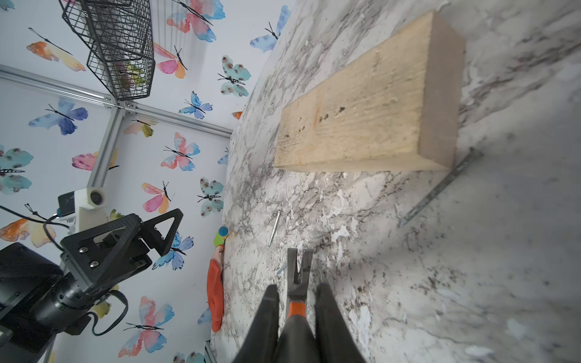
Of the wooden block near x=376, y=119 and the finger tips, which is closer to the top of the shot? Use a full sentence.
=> The wooden block near x=376, y=119 is closer to the top edge than the finger tips.
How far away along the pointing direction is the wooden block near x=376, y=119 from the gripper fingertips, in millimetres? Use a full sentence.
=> Along the gripper's pointing direction, the wooden block near x=376, y=119 lies ahead of the fingertips by 77 millimetres.
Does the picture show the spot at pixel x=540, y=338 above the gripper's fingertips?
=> No.
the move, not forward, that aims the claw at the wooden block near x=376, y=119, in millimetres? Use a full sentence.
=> The in-plane displacement between the gripper axis and the wooden block near x=376, y=119 amounts to 55 millimetres to the right and 61 millimetres up.
